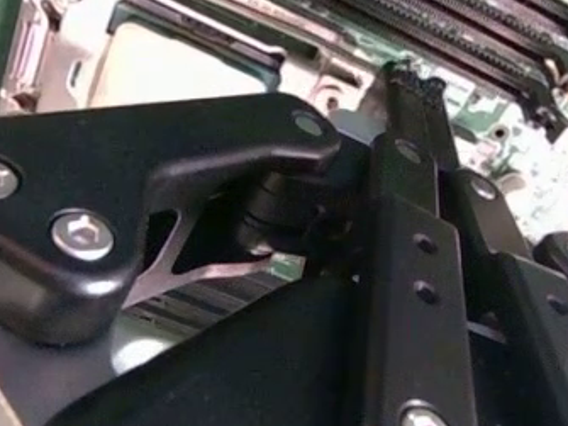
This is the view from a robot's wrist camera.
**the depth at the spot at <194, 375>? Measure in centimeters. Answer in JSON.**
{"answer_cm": 6.9}

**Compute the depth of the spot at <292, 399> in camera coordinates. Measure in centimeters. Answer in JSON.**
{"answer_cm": 7.1}

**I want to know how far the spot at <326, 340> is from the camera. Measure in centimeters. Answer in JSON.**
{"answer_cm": 7.9}

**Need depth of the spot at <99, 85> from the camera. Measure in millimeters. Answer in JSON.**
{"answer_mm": 169}

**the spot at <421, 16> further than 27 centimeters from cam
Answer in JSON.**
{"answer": false}

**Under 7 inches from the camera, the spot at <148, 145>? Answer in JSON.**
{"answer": true}

